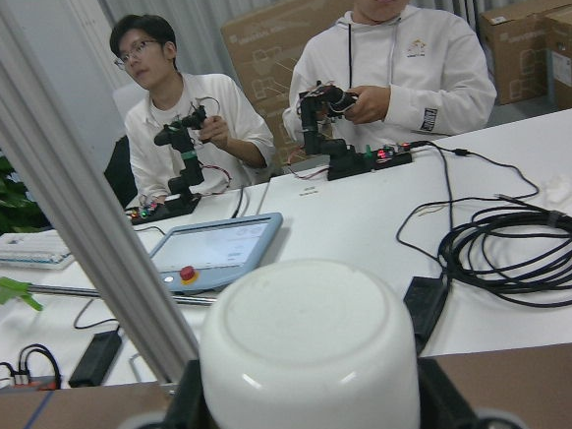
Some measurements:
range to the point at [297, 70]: 143.4cm
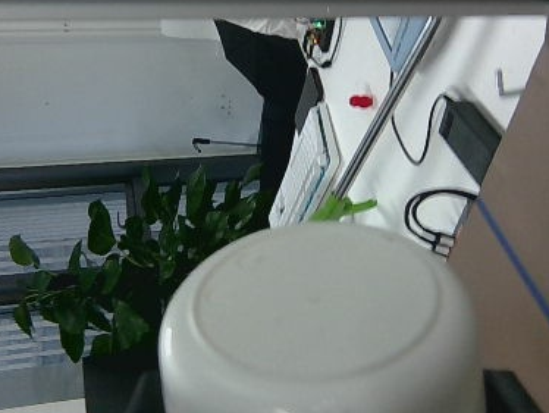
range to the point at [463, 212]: 72.7cm
